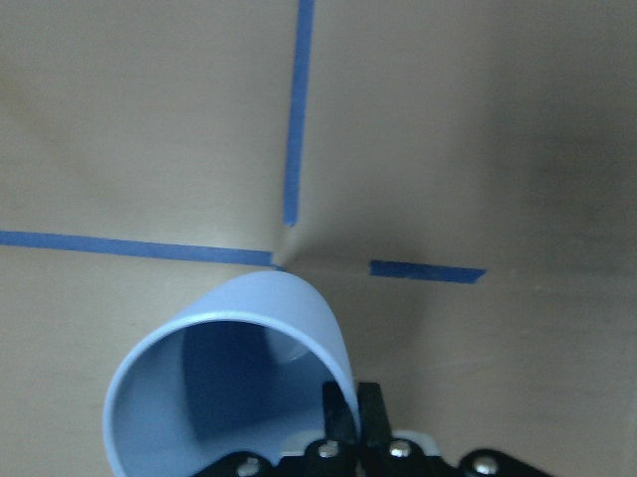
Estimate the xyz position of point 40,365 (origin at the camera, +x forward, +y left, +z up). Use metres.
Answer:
(0.313, 0.193, -0.087)

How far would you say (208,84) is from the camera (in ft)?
0.96

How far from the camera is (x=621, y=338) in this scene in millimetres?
296

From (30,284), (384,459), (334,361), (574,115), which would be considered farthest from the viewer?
(30,284)

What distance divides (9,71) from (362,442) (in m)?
0.32

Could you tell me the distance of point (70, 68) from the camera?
0.30 meters

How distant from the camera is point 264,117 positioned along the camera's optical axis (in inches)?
11.59

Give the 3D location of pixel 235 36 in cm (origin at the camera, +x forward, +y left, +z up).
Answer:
(29.1, 5.5, 12.8)

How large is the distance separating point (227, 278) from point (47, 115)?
159mm

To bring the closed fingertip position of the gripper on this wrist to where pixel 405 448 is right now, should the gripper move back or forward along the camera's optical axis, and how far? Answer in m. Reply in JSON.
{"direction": "back", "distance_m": 0.048}

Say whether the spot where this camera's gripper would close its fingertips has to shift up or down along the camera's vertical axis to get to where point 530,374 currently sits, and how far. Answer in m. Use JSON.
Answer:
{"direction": "down", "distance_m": 0.031}

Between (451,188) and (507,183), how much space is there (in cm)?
3.5

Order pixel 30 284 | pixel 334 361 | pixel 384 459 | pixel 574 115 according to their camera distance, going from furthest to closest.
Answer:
pixel 30 284, pixel 574 115, pixel 334 361, pixel 384 459

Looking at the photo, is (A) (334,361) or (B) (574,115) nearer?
(A) (334,361)

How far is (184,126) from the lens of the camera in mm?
297

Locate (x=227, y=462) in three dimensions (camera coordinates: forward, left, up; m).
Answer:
(0.106, 0.022, -0.052)

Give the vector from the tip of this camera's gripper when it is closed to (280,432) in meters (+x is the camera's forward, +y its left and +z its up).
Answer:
(0.044, 0.031, -0.028)

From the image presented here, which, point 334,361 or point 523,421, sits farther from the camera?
point 523,421

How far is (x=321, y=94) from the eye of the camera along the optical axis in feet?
0.96

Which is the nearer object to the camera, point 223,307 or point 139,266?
point 223,307

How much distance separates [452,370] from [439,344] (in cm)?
1.9

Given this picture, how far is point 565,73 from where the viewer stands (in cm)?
28.4

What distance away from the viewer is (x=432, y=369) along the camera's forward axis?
0.30 meters

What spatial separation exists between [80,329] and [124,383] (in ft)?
0.60

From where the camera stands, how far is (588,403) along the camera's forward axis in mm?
300

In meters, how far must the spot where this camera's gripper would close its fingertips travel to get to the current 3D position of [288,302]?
0.05

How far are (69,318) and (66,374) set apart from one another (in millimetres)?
39
